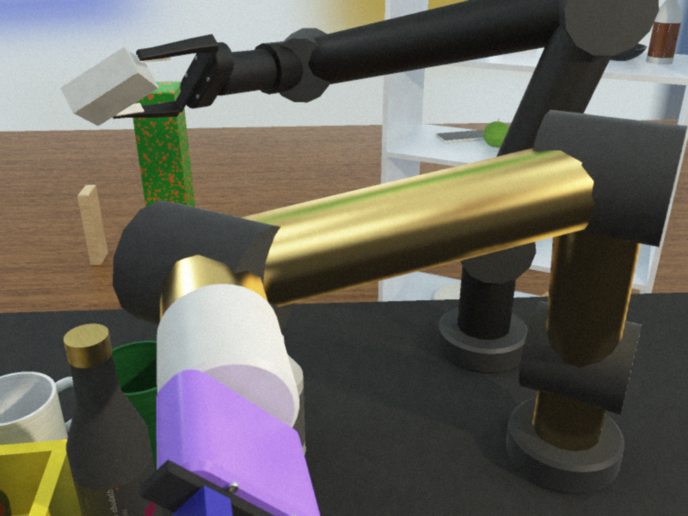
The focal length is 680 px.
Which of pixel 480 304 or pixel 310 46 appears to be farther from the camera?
pixel 310 46

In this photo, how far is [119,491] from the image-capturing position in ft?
1.660

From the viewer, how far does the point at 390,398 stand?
0.775 m

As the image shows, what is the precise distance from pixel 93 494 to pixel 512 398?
1.526 feet

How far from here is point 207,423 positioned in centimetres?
28.4

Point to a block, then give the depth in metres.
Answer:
[109, 87], 0.717 metres

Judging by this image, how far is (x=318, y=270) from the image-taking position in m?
0.434

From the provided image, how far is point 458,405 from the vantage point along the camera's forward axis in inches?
30.07

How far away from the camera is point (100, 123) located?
2.519ft

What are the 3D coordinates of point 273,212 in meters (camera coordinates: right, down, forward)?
(-0.047, -0.030, 0.448)

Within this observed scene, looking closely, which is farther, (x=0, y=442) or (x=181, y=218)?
(x=0, y=442)

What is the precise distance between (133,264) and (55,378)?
45.7cm

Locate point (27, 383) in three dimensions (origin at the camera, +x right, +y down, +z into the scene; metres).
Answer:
(-0.317, 0.125, 0.679)

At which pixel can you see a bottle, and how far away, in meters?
[105, 432], 0.489 meters

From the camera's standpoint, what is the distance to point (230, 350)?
0.323 m

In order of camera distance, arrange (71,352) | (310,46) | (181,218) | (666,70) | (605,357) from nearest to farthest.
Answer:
(181,218) → (71,352) → (605,357) → (310,46) → (666,70)

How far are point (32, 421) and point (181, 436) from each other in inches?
16.38

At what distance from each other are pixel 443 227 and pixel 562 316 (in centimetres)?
18.5

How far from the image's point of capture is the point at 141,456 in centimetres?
51.1
